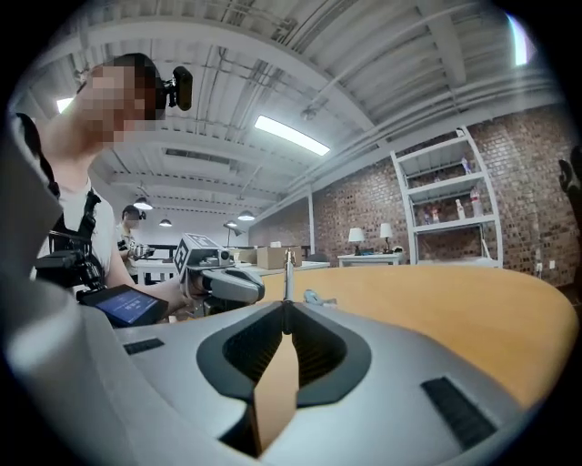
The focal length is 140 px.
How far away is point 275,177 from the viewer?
3662mm

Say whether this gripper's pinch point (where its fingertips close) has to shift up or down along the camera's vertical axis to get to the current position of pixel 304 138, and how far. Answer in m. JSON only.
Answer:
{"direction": "up", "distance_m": 1.306}

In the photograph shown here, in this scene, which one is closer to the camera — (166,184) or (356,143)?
(356,143)

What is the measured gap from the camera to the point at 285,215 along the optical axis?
437.0 cm

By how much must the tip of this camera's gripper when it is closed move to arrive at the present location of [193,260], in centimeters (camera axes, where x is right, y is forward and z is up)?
(-15.4, 9.6, 0.4)

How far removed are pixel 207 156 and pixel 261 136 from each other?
127.8cm

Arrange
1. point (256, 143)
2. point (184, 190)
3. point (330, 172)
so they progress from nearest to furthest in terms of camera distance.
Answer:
point (256, 143) → point (330, 172) → point (184, 190)

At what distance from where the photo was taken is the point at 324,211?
305.7 cm

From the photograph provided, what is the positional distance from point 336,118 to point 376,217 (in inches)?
69.24

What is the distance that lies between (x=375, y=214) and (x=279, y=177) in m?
2.623

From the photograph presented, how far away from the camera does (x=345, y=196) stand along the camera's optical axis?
2580 millimetres

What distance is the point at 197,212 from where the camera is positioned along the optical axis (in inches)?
189.67

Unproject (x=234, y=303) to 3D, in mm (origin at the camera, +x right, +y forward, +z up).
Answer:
(-86, 195, -114)

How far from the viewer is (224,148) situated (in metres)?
2.130

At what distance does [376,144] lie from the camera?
1.968 m

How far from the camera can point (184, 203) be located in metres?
4.432

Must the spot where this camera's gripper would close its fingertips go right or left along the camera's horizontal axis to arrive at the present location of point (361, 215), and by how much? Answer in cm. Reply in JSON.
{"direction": "right", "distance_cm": 131.4}

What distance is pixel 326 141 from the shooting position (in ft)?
7.629

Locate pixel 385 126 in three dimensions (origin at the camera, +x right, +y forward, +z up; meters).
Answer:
(1.481, 1.531, 1.606)

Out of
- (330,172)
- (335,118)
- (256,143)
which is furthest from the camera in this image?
(330,172)

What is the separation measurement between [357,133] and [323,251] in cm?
250.3

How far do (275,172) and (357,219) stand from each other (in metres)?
2.346

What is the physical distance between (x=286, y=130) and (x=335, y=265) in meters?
2.515

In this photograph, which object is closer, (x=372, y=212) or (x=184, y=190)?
(x=372, y=212)

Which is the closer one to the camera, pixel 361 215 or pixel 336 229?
pixel 361 215

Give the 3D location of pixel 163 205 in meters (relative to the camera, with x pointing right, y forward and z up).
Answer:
(-4.669, 4.016, 0.991)

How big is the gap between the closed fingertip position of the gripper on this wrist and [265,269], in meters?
0.681
